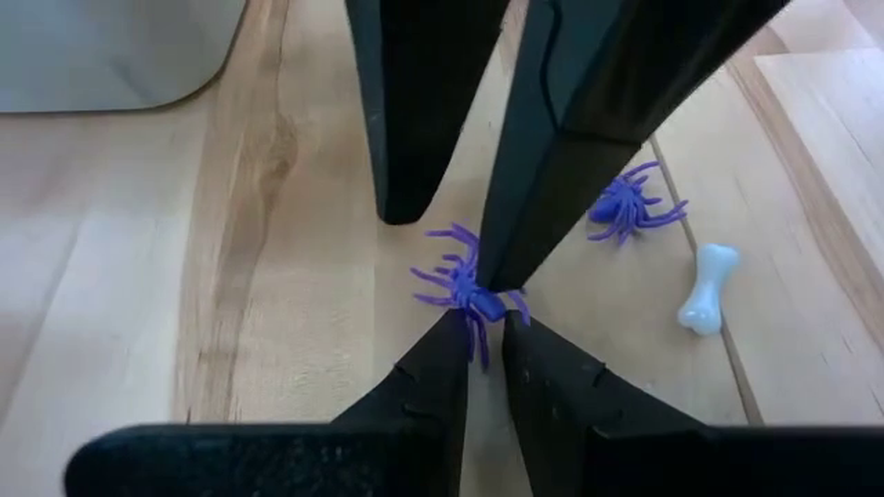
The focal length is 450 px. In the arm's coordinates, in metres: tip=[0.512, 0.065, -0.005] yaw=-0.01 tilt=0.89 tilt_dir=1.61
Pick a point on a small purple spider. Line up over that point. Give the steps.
Small purple spider: at (464, 287)
Going straight down, the gripper lands at: (487, 330)
Error right in the image ≈ -0.005 m
Error up in the image ≈ 0.012 m
Image right, in the arm's axes = (cos(yaw), sin(yaw)) = (cos(-0.01), sin(-0.01)) = (1.000, -0.010)
Image up, in the arm's axes = (-sin(yaw), cos(yaw)) = (0.010, 1.000)
Move = error right × image right + error up × image up = -0.005 × (1.000, -0.010) + 0.012 × (0.010, 1.000) = (-0.005, 0.012) m
New position = tip + move = (0.512, 0.065) + (-0.005, 0.012) = (0.507, 0.077) m
Length of the move = √((-0.005)² + 0.012²) = 0.013 m
Already lined up (within 0.02 m)? 0.013 < 0.02, so yes
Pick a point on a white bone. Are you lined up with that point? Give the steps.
White bone: at (705, 287)
Going straight down, the gripper lands at: (487, 330)
Error right in the image ≈ 0.055 m
Error up in the image ≈ 0.010 m
Image right, in the arm's axes = (cos(yaw), sin(yaw)) = (cos(-0.01), sin(-0.01)) = (1.000, -0.010)
Image up, in the arm's axes = (-sin(yaw), cos(yaw)) = (0.010, 1.000)
Move = error right × image right + error up × image up = 0.055 × (1.000, -0.010) + 0.010 × (0.010, 1.000) = (0.055, 0.009) m
New position = tip + move = (0.512, 0.065) + (0.055, 0.009) = (0.567, 0.074) m
Length of the move = √(0.055² + 0.009²) = 0.056 m
Lined up (within 0.02 m)? 0.056 ≥ 0.02, so no
